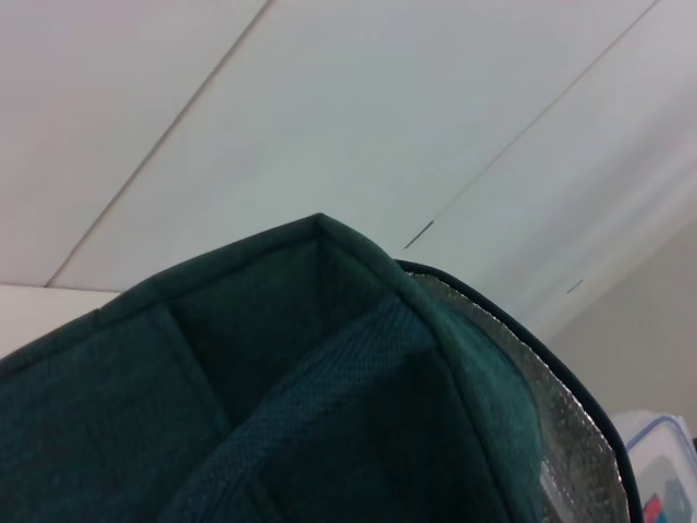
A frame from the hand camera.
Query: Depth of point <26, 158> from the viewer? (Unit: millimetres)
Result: 352 millimetres.
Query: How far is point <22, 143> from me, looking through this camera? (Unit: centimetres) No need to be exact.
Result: 34 centimetres.
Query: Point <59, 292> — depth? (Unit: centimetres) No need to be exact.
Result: 45 centimetres.
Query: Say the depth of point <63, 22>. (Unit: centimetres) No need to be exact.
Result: 30 centimetres.
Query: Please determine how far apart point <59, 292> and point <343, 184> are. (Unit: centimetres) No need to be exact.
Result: 23 centimetres.
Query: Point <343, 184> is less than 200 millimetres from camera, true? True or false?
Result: False.
